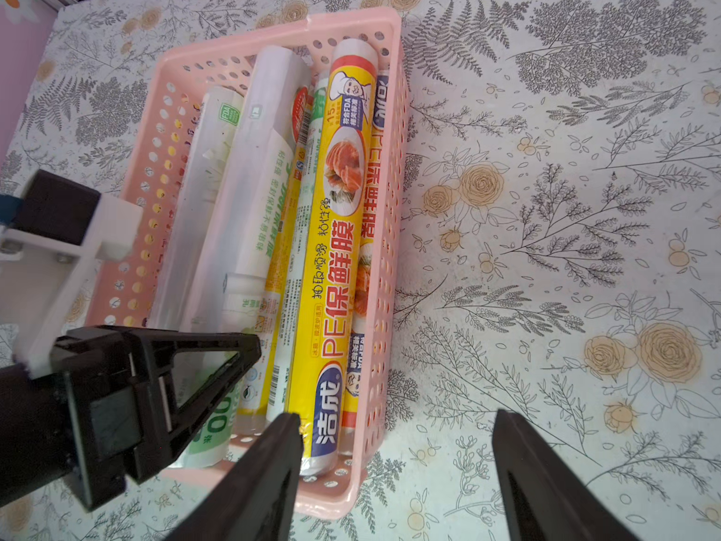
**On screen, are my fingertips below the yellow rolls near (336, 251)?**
Yes.

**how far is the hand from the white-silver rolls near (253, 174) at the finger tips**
About 22.3 centimetres.

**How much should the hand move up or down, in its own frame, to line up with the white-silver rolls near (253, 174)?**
Up by 3.0 centimetres.

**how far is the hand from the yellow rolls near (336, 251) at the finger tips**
About 15.6 centimetres.

